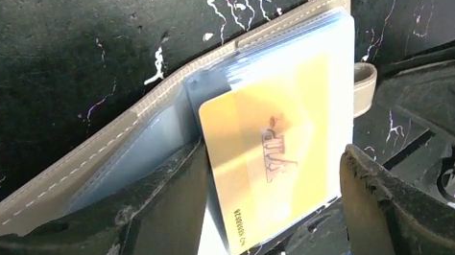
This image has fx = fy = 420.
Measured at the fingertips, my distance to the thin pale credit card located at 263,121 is 1.1 centimetres.
